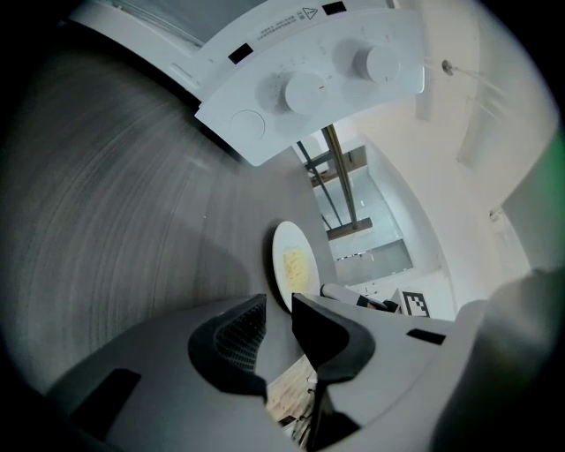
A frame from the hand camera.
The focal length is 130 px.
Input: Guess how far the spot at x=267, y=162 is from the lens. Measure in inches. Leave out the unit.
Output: 10.6
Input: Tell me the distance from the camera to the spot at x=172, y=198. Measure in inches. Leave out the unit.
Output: 3.2
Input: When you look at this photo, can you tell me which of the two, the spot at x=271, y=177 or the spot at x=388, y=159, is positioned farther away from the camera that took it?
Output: spot at x=388, y=159
